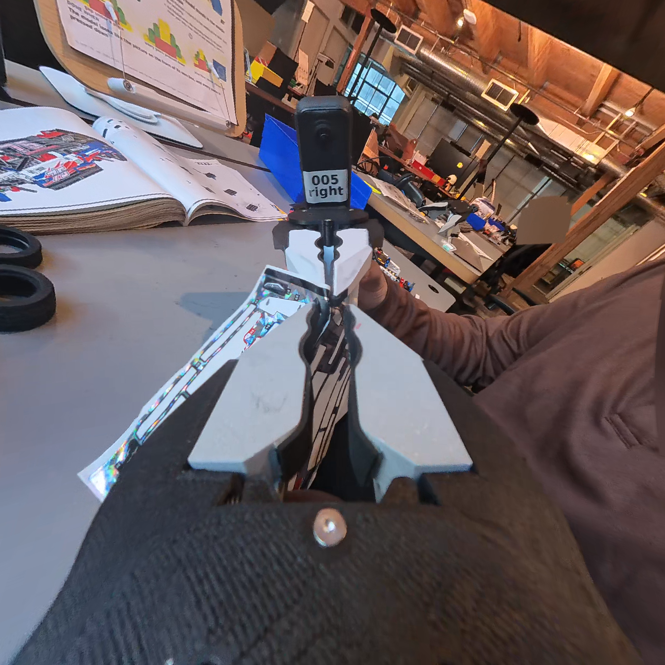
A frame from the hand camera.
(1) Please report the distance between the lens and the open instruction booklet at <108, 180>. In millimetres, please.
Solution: 296
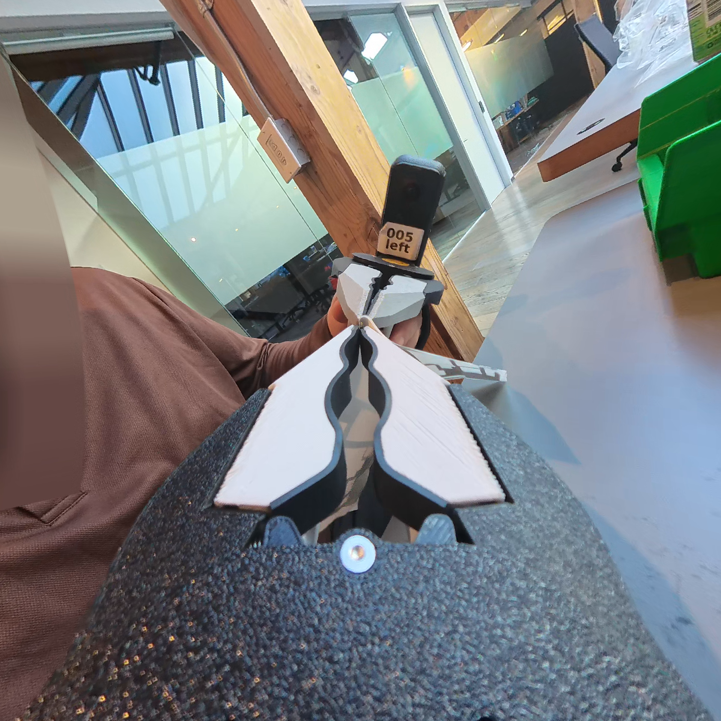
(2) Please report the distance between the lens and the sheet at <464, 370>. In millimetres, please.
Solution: 209
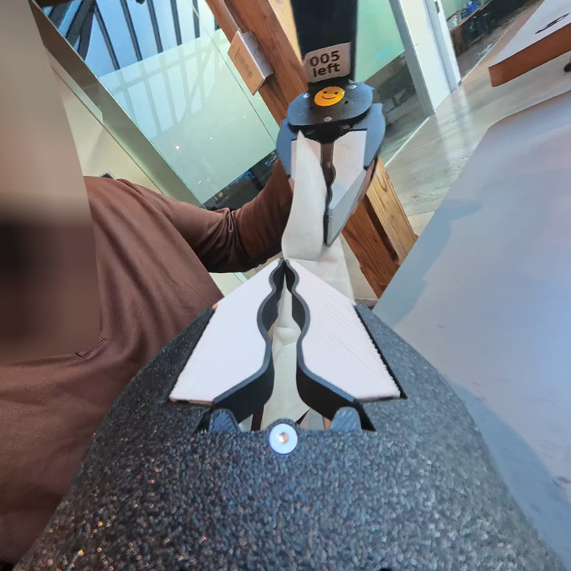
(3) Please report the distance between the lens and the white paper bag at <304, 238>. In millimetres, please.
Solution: 162
